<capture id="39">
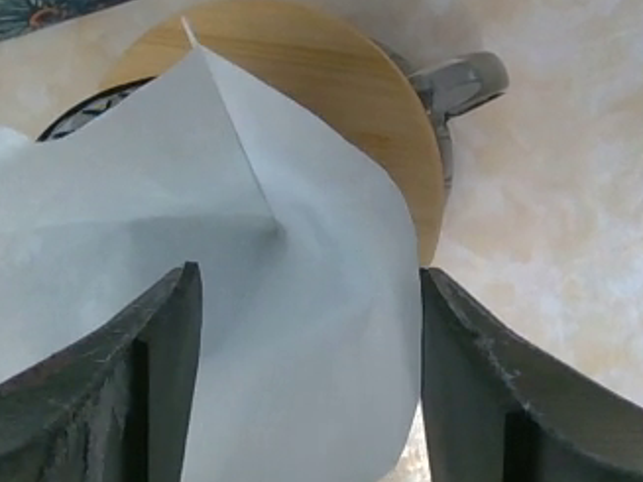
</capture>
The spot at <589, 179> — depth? I'd estimate 311 mm.
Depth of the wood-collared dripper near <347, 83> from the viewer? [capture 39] 224 mm from the camera.
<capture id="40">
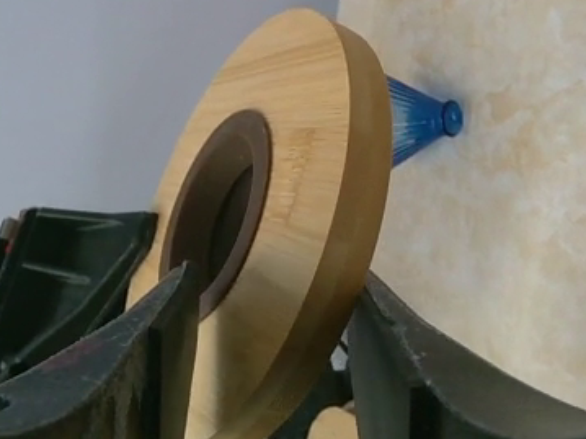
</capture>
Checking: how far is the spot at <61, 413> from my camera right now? Somewhere near 67 mm.
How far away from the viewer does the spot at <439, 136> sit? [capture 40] The spot at <439, 136> sits about 558 mm away.
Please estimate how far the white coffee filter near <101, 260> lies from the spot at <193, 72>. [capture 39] ~47 mm
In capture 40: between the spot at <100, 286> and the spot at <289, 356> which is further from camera My answer is the spot at <100, 286>.
